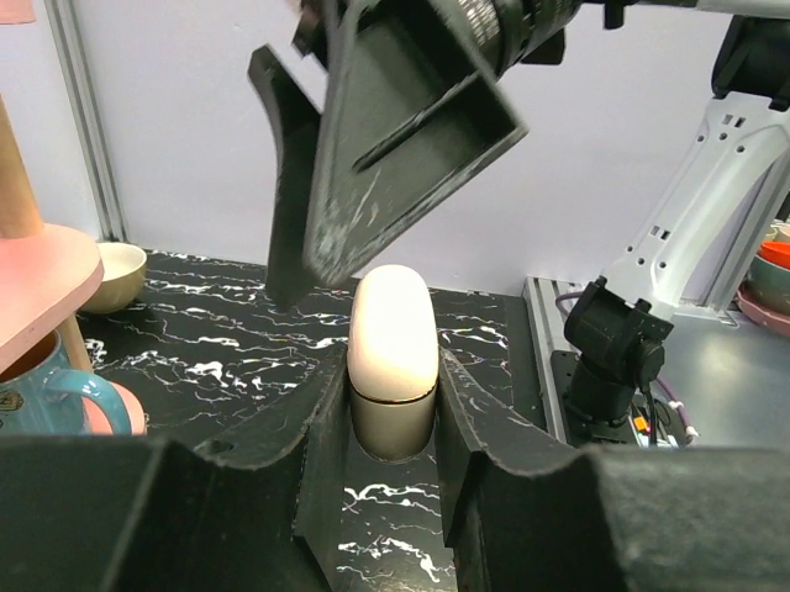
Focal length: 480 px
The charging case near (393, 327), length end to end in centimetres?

5.2 cm

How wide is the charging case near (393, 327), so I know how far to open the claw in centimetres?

2.2 cm

